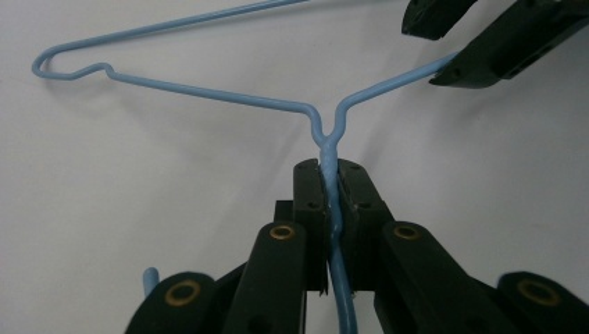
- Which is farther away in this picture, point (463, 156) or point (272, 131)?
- Point (272, 131)
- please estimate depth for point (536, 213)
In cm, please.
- Approximately 12.5 cm
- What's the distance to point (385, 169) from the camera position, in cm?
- Approximately 14.3 cm
